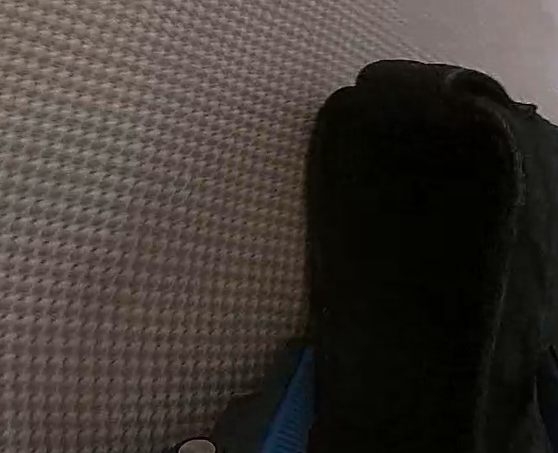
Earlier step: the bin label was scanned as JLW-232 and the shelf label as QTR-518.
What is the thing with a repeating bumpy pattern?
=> It looks like a textured, woven-style fabric surface.
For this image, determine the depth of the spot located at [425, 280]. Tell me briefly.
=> 10.9 cm.
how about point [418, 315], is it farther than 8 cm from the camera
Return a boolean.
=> True
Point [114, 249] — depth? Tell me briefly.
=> Close to 10.2 cm.
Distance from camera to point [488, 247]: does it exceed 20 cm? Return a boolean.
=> False
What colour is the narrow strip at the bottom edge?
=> Bright blue
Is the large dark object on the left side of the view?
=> No, the large dark object is on the right side.
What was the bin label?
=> JLW-232
